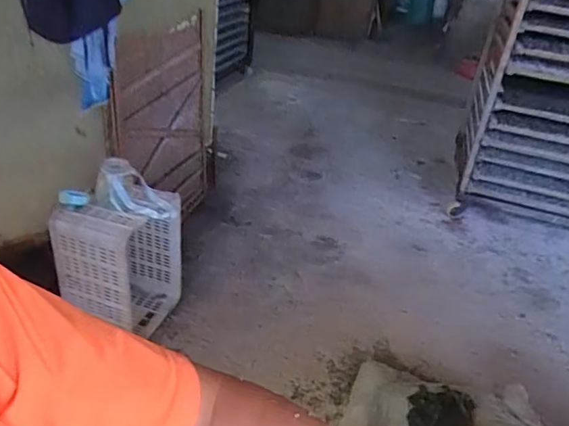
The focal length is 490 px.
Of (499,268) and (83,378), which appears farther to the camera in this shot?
(499,268)

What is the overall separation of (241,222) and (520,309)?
138.8 centimetres

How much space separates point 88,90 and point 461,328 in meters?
1.711

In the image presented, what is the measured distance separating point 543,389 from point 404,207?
127.6cm

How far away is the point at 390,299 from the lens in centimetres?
215.0

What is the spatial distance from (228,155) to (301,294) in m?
1.058

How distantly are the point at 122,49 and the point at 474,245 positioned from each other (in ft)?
6.944

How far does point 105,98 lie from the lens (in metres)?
1.518

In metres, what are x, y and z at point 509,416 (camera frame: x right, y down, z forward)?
(0.653, 0.590, 1.411)

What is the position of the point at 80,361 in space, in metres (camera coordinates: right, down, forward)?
(-0.106, 0.077, 0.252)

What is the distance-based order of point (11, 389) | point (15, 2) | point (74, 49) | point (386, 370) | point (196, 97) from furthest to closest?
point (196, 97) > point (386, 370) > point (74, 49) > point (15, 2) > point (11, 389)

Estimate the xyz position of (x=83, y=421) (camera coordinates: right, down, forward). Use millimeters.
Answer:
(-103, 107, 248)

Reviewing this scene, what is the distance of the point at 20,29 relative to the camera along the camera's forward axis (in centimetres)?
118.2

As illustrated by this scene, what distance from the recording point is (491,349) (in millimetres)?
1983

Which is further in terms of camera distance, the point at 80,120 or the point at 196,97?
the point at 196,97

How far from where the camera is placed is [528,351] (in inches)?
80.47

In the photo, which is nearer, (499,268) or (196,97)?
(196,97)

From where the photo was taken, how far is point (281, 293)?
2.106 m

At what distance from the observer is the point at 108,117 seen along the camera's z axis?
5.186ft

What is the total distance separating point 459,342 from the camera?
6.590ft

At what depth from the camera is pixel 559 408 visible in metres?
1.854

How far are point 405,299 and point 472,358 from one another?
363 millimetres

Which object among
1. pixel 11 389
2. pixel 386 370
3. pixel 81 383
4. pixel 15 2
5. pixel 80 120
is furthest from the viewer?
pixel 386 370
